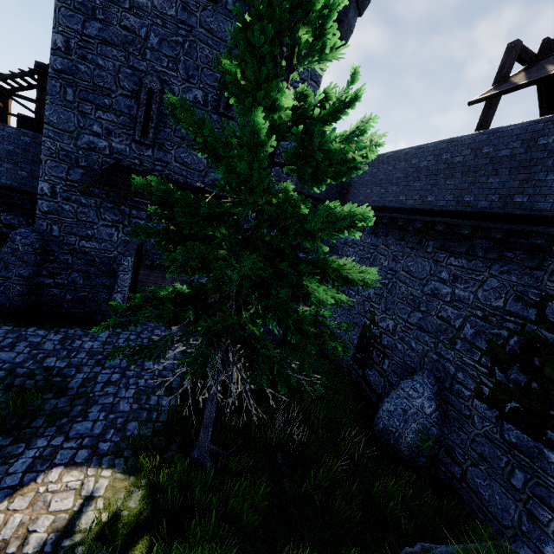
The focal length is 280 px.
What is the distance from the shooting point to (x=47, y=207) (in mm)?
10578

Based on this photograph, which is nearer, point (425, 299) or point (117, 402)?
point (117, 402)

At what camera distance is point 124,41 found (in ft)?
32.5

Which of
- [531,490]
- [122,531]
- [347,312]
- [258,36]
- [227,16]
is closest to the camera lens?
[258,36]

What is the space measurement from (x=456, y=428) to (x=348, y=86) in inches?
376

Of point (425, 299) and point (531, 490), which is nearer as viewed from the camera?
point (531, 490)

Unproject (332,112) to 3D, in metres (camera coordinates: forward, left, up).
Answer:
(4.55, -0.92, 2.69)

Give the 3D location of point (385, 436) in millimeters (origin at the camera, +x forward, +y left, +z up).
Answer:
(9211, -3612, -5311)

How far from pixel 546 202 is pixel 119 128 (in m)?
13.7

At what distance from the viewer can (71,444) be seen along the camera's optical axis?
6027 mm

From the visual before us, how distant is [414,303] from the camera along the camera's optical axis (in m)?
10.6

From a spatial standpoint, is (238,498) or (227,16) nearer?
(238,498)

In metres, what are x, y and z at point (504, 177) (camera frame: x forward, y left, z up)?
(7.89, -6.47, 2.82)

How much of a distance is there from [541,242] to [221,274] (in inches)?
322

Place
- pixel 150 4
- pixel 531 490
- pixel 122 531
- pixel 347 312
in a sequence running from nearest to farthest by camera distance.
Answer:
pixel 122 531, pixel 531 490, pixel 150 4, pixel 347 312

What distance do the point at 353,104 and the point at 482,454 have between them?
368 inches

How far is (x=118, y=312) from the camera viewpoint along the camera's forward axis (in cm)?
525

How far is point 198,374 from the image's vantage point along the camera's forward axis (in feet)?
10.8

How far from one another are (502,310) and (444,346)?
2108mm

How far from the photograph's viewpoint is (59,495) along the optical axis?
504cm

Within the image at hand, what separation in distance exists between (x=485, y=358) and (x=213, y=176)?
11691 millimetres

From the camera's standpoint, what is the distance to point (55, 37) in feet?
30.9

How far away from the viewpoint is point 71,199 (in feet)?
35.2
